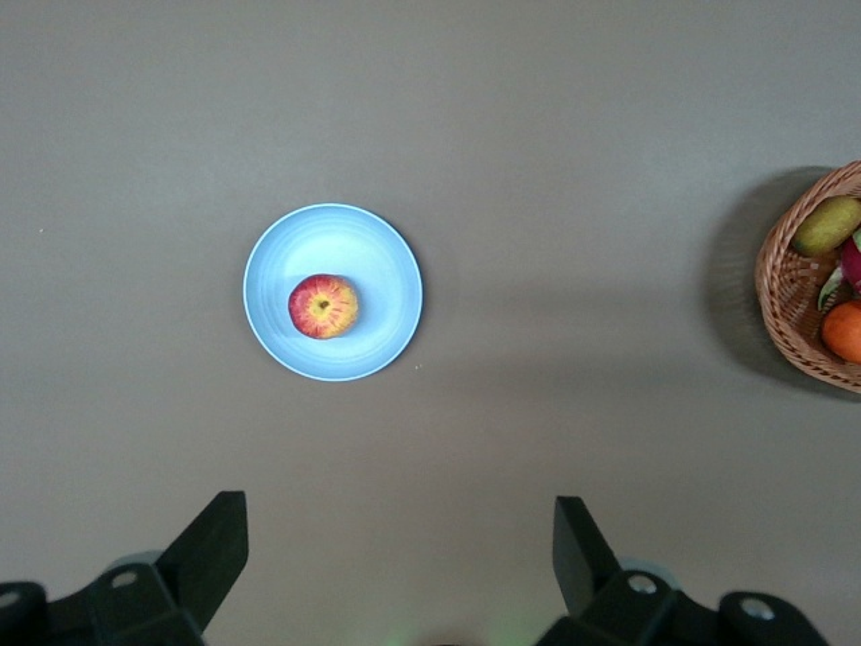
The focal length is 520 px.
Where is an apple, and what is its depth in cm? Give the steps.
Position in the image: (324, 302)
Opposite edges: (288, 306), (358, 306)
Size in the image = 358 - 288 = 70 px
Physical size: about 7.3 cm
Distance = focal length * physical size / size in the image = 520 * 7.3 / 70 = 54.2 cm
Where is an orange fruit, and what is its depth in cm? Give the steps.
Position in the image: (841, 326)
Opposite edges: (840, 304), (840, 355)
Size in the image = 355 - 304 = 51 px
Physical size: about 5.7 cm
Distance = focal length * physical size / size in the image = 520 * 5.7 / 51 = 58.1 cm
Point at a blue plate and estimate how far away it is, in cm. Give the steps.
Position in the image: (320, 238)
Opposite edges: (244, 292), (421, 292)
Size in the image = 421 - 244 = 177 px
Physical size: about 19.9 cm
Distance = focal length * physical size / size in the image = 520 * 19.9 / 177 = 58.5 cm
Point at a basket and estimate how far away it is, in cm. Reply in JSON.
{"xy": [790, 279], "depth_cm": 59.7}
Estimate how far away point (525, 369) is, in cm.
62.6
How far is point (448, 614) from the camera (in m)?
0.68
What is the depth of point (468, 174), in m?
0.58
